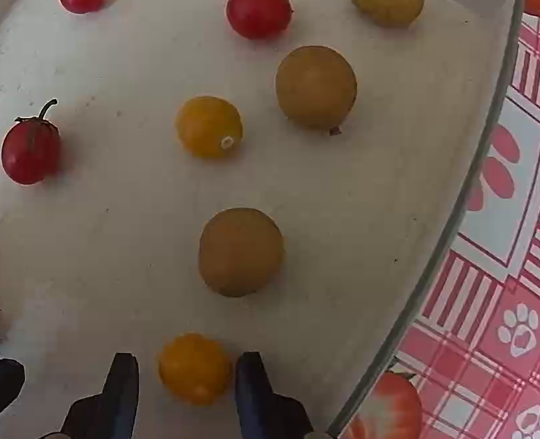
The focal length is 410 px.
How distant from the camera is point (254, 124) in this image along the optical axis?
13.5cm

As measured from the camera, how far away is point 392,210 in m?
0.129

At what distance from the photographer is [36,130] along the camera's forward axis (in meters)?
0.120

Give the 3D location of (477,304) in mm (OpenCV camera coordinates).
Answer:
(74, 27, 128)

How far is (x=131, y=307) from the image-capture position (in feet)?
0.419

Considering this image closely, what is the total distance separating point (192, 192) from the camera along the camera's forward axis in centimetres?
13.2

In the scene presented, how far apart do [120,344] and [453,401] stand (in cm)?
11.9

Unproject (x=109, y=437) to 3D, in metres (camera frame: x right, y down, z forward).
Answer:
(-0.033, 0.047, 0.074)

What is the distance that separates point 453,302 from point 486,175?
47mm

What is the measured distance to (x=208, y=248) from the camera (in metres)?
0.112

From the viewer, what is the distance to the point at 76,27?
14.5 cm

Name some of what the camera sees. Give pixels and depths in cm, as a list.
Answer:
- yellow tomato (194,366): 10.7 cm

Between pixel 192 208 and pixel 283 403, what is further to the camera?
pixel 192 208

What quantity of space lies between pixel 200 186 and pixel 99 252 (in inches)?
1.63

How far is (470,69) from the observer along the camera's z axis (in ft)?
0.446

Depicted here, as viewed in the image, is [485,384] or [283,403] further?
[485,384]

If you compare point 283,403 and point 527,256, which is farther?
point 527,256
